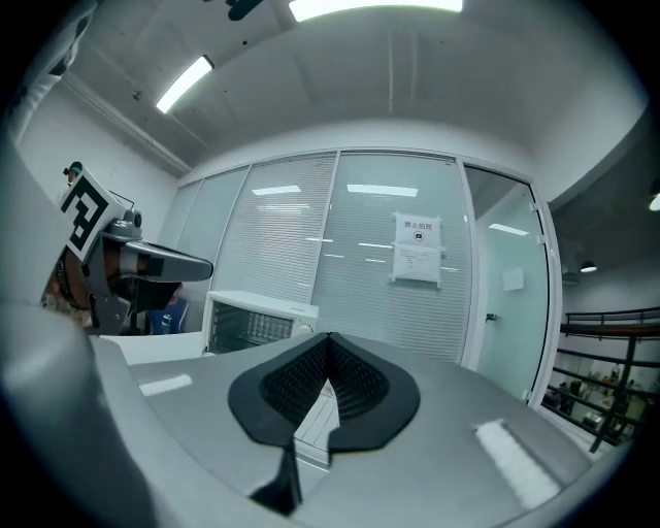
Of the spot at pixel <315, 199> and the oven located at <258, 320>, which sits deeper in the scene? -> The spot at pixel <315, 199>
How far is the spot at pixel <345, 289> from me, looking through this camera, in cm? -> 100.8cm
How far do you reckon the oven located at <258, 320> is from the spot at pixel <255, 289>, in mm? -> 539mm
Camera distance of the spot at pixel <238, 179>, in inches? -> 61.7in
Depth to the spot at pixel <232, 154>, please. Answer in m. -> 1.794m
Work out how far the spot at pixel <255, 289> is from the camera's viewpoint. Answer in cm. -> 116.5cm
